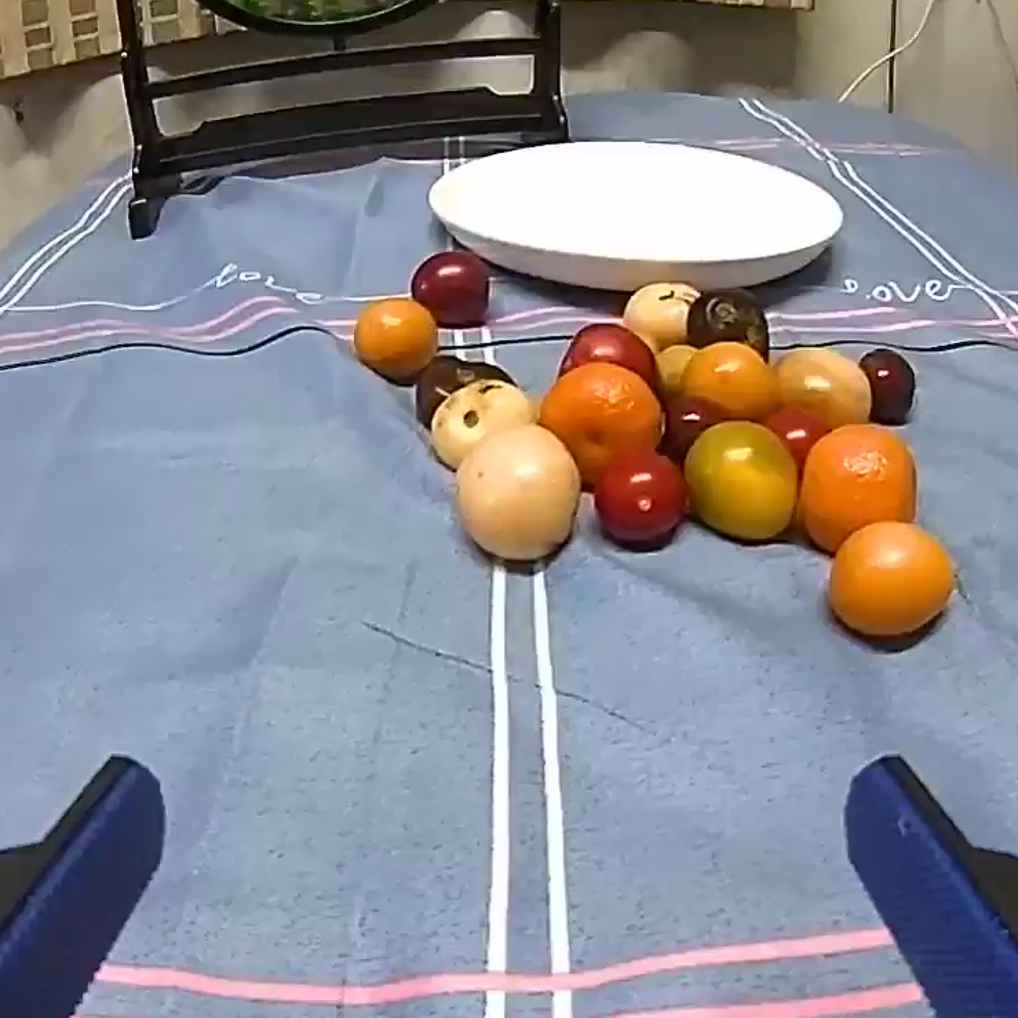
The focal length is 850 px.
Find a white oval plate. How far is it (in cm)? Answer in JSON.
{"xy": [582, 215], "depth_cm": 53.9}
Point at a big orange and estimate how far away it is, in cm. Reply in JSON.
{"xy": [857, 475], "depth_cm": 25.5}
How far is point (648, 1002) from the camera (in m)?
0.148
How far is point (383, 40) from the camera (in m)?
1.168
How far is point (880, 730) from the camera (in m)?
0.215
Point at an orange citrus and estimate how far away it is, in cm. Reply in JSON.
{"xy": [887, 569], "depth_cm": 23.1}
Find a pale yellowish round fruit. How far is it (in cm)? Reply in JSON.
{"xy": [482, 407], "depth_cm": 30.4}
